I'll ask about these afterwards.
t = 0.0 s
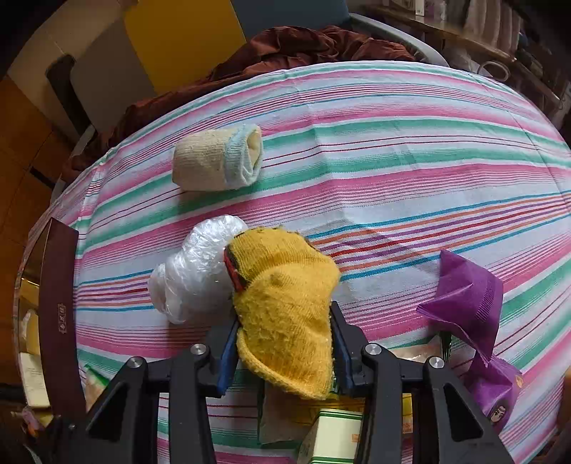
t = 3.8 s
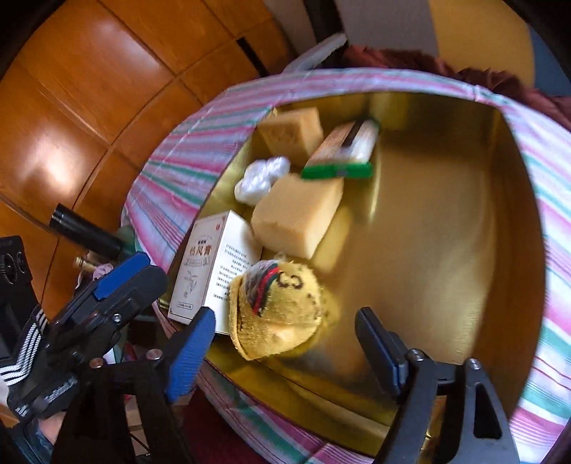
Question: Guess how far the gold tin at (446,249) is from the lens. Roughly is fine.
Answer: 13cm.

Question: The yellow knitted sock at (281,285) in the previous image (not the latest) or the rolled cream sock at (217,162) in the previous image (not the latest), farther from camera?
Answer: The rolled cream sock.

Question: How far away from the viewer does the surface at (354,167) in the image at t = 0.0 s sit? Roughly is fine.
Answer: 15cm.

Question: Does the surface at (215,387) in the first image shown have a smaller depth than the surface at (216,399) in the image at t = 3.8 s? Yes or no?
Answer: Yes.

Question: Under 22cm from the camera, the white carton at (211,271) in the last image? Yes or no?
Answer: Yes.

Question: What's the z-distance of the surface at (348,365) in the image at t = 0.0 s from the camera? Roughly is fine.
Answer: 7cm.

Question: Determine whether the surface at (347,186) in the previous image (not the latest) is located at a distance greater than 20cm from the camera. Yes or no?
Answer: No.

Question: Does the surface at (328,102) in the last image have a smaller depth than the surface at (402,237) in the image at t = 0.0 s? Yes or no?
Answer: No.

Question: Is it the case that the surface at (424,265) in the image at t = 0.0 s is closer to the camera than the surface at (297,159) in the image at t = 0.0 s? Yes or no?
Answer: Yes.

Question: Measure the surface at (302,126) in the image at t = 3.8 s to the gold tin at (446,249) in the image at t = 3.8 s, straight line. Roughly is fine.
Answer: 17cm.

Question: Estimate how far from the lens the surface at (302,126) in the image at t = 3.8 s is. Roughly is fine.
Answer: 19cm.

